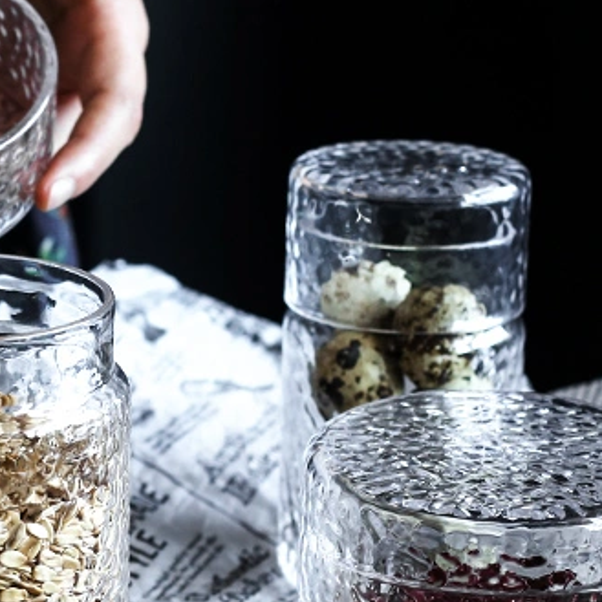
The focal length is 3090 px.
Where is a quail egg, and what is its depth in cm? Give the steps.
Position in the image: (365, 293)
Endpoints: (321, 306), (410, 282)
Size in the image = √((410 − 321)² + (306 − 282)²) = 92 px
True size ≈ 2.7 cm
Distance = focal length × true size / size in the image = 3090 × 2.7 / 92 = 90.7 cm
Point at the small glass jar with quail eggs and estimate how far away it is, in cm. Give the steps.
Position in the image: (396, 286)
Endpoints: (279, 557), (469, 147)
Size in the image = √((469 − 279)² + (557 − 147)²) = 452 px
True size ≈ 13.3 cm
Distance = focal length × true size / size in the image = 3090 × 13.3 / 452 = 90.9 cm
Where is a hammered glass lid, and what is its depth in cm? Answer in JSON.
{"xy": [498, 489], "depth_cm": 79.6}
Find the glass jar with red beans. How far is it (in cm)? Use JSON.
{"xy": [489, 577], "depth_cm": 77.9}
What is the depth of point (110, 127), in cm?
96.1
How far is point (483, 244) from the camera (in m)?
0.905
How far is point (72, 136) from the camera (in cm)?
95.8
